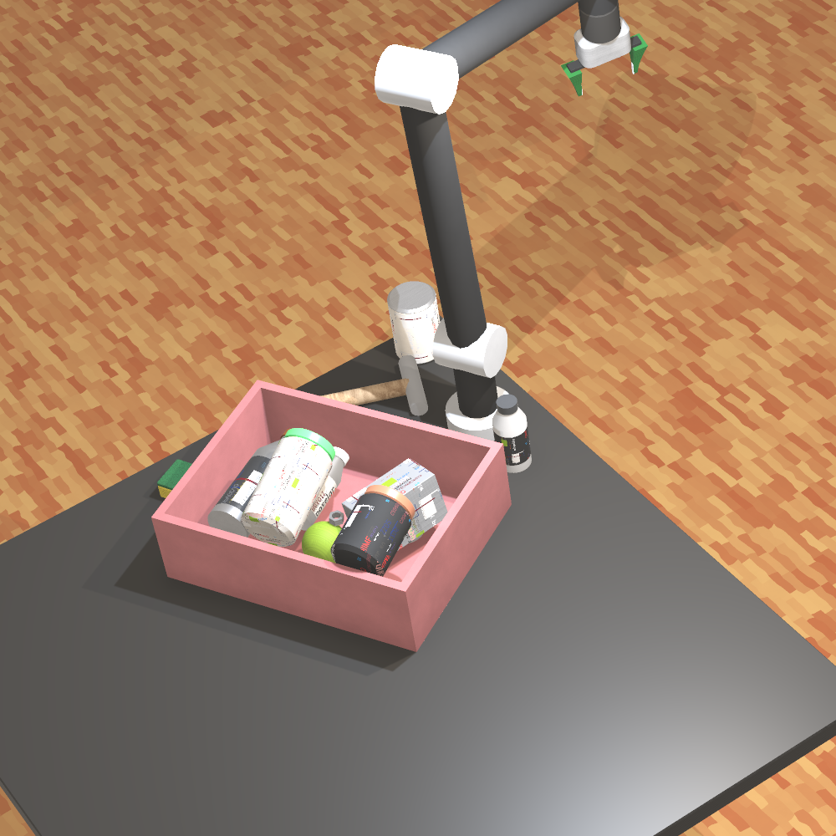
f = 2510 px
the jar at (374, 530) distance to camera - 11.0 ft
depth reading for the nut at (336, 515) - 11.5 ft
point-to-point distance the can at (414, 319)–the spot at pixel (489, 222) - 5.3 ft
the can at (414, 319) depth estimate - 12.4 ft
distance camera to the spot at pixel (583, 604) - 11.3 ft
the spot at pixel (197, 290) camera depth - 17.4 ft
